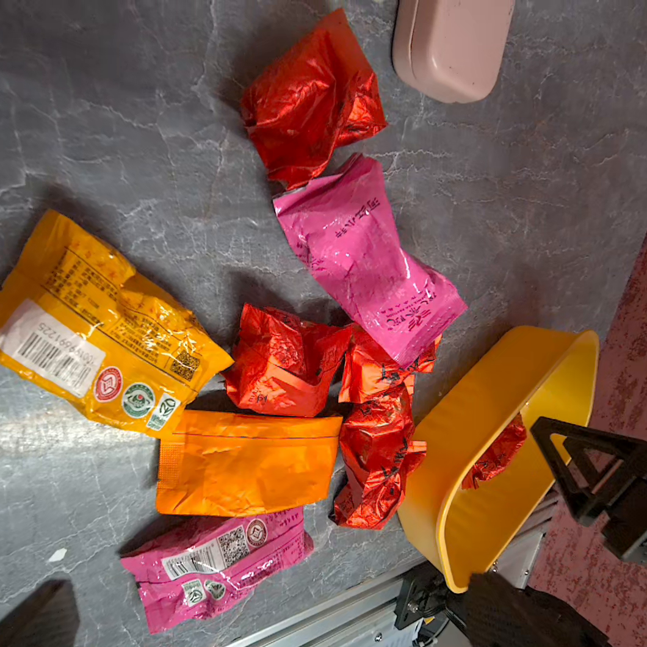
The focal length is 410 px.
the yellow barcode packet at (96,337) relative to the jaws, all three axes please
Give it in millimeters. 69 millimeters to the left; 23 millimeters up; 87 millimeters forward
What lateral and vertical jog brings the TCP onto the line toward the pale pink flat case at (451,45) in millimeters? 98 millimeters to the right; 132 millimeters up
How far to the left or right of where the gripper is pointing is the plain orange packet at (249,469) in millimeters? 12 millimeters to the left
From the jaws, how far left or right is the pink printed packet at (216,564) in millimeters? 31 millimeters to the left
How much does the wrist need to advance for the fingertips to be even with the pale pink flat case in millimeters? 210 millimeters
How far does the hand need to go straight ahead to be even with the plain orange packet at (249,469) in millimeters? 120 millimeters
